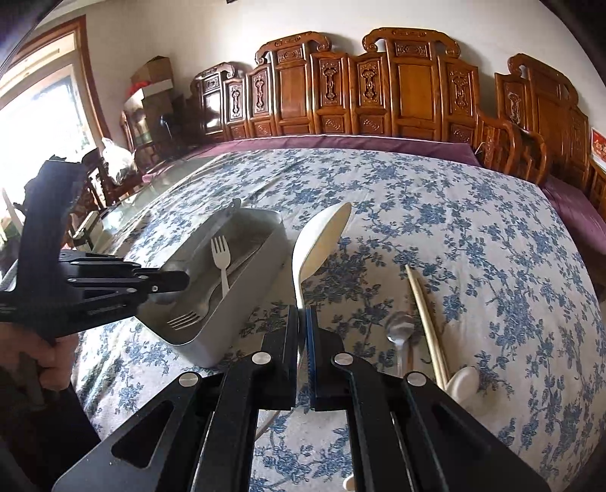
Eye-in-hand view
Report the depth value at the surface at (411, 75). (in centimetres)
81.7 cm.
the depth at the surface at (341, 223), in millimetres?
145 mm.
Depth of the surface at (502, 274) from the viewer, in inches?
8.8 in.
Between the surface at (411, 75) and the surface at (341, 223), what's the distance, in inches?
48.5 in.
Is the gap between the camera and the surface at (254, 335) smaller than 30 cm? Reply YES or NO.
YES.
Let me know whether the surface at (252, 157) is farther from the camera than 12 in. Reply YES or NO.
YES.
